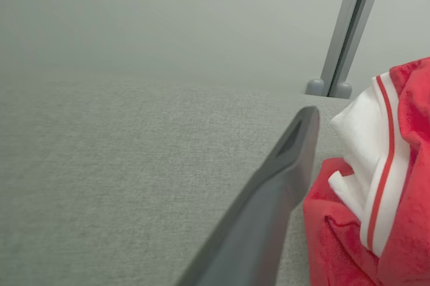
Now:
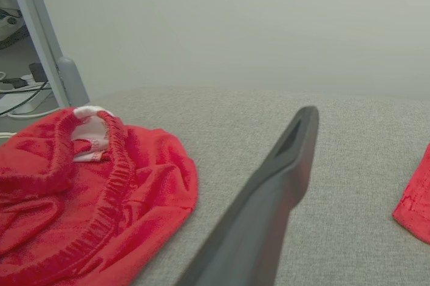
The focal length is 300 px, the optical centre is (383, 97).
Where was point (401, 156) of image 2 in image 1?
[185, 171]
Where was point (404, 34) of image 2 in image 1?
[254, 9]
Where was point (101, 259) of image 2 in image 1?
out of view
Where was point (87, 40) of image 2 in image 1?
out of view
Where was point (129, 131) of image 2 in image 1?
out of view
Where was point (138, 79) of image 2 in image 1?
out of view
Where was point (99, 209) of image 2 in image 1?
out of view
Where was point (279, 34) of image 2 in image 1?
out of view
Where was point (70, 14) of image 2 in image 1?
out of view
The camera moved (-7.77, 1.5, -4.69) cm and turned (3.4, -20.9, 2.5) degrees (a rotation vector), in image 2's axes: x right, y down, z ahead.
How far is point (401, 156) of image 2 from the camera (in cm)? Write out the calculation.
Same point in image 1: (185, 171)
Lens distortion: small
With the camera's turn undone = (185, 171) rotated by (-3.4, 20.9, -2.5) degrees = (318, 183)
Parallax in x = 318 - 401 = -83 px
Pixels from centre = 318 - 383 = -65 px
Depth = (focal length · move right - pixels from centre · move ahead) / parallax = (300 · (-7.77) - (-65) · (-4.69)) / (-83) = (-2331 - 304.85) / (-83) = -2635.85 / (-83) = 31.8 cm
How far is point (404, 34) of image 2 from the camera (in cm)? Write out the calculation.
Same point in image 1: (254, 9)
Lens distortion: small
With the camera's turn undone = (254, 9) rotated by (-3.4, 20.9, -2.5) degrees = (369, 37)
Parallax in x = 369 - 404 = -35 px
Pixels from centre = 369 - 383 = -14 px
Depth = (focal length · move right - pixels from centre · move ahead) / parallax = (300 · (-7.77) - (-14) · (-4.69)) / (-35) = (-2331 - 65.66) / (-35) = -2396.66 / (-35) = 68.5 cm
